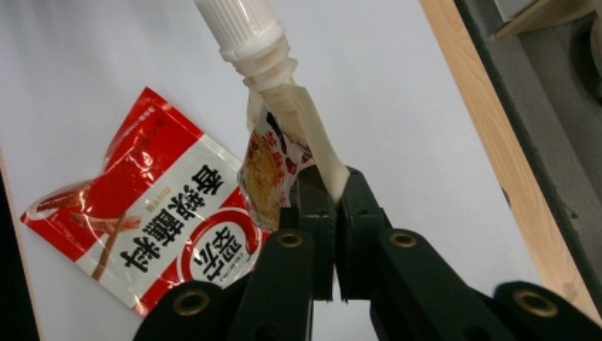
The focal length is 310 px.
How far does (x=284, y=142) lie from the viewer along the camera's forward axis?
0.121 m

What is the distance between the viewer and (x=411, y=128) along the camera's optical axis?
0.376 meters

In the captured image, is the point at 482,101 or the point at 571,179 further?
the point at 571,179

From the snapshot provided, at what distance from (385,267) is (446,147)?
1.184ft

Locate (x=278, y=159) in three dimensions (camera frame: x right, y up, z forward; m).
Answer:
(-0.009, 0.004, 0.133)

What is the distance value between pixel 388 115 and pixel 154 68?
0.866 feet

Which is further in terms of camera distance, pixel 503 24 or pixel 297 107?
pixel 503 24

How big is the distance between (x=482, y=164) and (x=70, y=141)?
0.455 meters

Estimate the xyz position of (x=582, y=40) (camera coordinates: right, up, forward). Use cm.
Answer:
(136.5, 62.7, 148.5)

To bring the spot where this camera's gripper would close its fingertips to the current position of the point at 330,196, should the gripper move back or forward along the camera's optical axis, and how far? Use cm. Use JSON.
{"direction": "back", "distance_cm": 2.3}

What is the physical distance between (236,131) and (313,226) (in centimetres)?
25.5

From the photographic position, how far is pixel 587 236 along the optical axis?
1.221 m

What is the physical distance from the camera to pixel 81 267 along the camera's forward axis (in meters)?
0.245

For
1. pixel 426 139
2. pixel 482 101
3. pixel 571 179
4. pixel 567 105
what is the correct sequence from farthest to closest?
pixel 567 105, pixel 571 179, pixel 482 101, pixel 426 139

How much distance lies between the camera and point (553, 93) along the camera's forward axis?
53.25 inches

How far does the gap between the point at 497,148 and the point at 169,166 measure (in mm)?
424

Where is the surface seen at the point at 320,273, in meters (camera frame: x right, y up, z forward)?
(0.005, -0.027, 0.080)

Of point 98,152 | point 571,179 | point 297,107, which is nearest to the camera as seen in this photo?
point 297,107

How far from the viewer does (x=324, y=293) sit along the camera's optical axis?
0.266ft

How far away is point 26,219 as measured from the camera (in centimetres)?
23.9

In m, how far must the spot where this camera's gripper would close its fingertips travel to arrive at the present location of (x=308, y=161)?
0.012

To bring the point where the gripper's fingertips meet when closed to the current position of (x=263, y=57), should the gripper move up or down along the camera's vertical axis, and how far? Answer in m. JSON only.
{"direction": "up", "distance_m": 0.039}

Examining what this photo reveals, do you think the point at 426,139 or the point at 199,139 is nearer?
the point at 199,139

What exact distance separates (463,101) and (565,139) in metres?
1.289

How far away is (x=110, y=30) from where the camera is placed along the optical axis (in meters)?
0.308

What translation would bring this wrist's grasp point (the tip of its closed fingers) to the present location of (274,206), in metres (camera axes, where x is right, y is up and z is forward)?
(-0.022, -0.012, 0.041)

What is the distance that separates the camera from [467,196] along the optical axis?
37.5 cm
